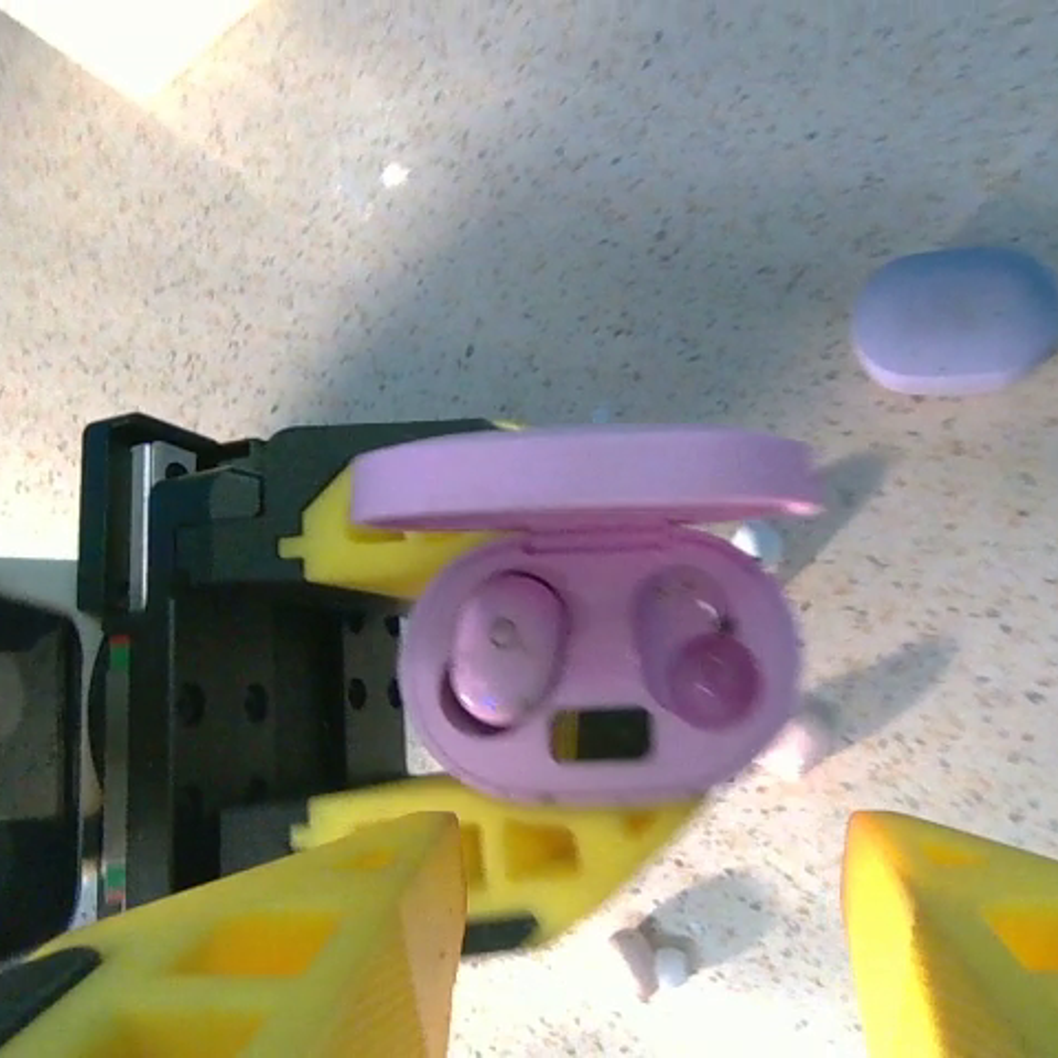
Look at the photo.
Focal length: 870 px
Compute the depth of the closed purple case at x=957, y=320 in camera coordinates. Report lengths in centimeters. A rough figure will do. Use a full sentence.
The closed purple case at x=957, y=320 appears at a camera distance of 25 centimeters.

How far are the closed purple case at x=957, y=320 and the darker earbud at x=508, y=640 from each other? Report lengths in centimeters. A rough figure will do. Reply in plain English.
Straight-line distance, the closed purple case at x=957, y=320 to the darker earbud at x=508, y=640: 19 centimeters.

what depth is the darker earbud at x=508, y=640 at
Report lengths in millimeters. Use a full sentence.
The darker earbud at x=508, y=640 is at a depth of 122 millimeters.

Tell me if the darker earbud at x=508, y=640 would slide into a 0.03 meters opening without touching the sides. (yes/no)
yes

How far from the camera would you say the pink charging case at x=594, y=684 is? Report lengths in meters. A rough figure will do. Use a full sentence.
In camera coordinates, the pink charging case at x=594, y=684 has a depth of 0.12 meters.

